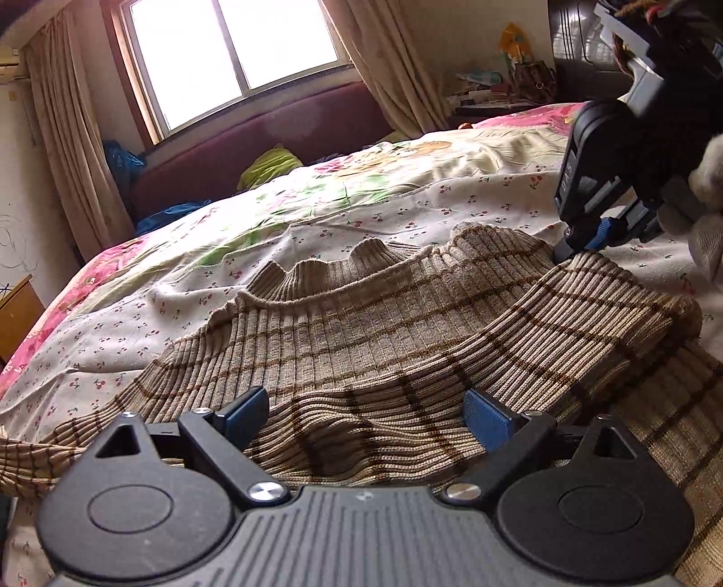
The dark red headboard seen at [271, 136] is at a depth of 1.70 m.
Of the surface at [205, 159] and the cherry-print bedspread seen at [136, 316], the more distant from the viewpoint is the surface at [205, 159].
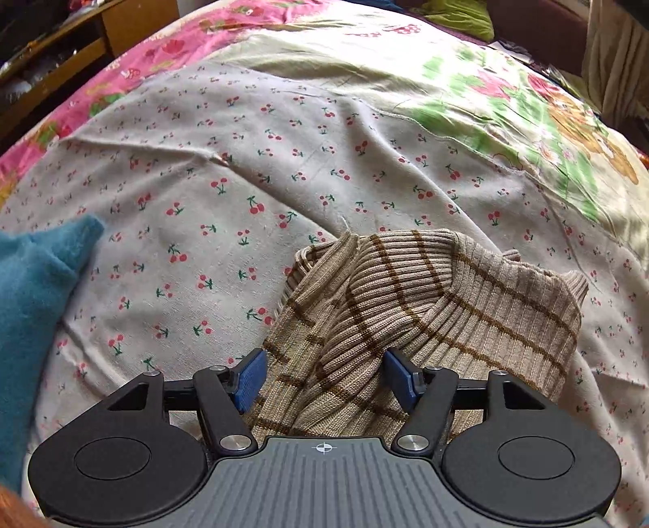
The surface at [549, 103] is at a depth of 0.44 m.
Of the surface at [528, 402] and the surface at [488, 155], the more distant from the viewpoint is the surface at [488, 155].
